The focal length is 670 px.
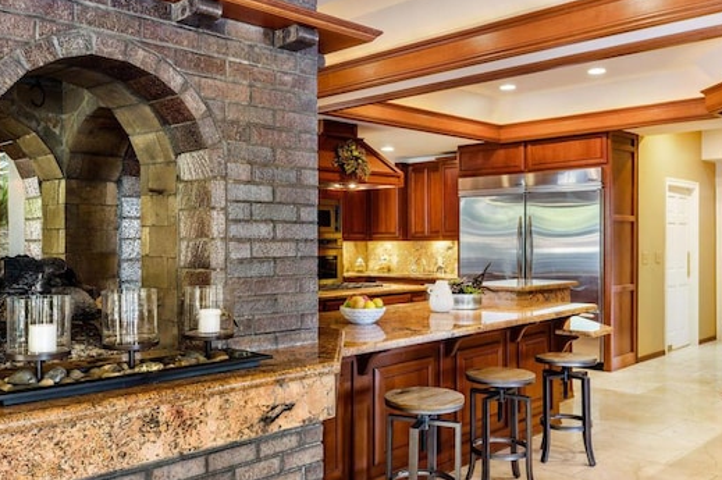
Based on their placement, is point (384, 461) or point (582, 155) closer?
point (384, 461)

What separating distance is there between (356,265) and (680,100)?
4721 millimetres

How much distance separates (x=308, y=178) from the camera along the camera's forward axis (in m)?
2.88

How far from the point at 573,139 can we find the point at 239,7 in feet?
17.1

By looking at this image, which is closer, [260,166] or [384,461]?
[260,166]

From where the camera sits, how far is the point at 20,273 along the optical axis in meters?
2.75

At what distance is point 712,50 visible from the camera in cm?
524

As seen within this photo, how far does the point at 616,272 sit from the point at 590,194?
0.85 metres

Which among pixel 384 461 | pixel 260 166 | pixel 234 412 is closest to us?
pixel 234 412

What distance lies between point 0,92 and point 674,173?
775 cm

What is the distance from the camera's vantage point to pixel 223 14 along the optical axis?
8.27 ft

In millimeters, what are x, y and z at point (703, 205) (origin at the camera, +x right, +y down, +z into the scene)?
(4432, -450, 8801)

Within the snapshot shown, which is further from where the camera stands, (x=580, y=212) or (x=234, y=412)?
(x=580, y=212)

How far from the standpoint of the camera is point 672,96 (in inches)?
241

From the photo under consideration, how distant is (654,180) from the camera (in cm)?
766

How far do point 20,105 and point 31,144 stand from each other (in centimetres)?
26

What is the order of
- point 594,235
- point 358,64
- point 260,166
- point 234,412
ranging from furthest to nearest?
point 594,235, point 358,64, point 260,166, point 234,412

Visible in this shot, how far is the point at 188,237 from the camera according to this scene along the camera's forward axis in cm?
269

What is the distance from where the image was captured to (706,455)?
4.35 meters

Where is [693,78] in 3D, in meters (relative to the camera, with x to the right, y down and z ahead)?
(2.87, -1.39, 5.87)

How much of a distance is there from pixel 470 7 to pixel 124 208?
2.35m

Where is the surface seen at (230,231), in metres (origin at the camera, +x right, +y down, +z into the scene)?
(-0.51, -0.03, 2.60)

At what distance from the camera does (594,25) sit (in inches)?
146
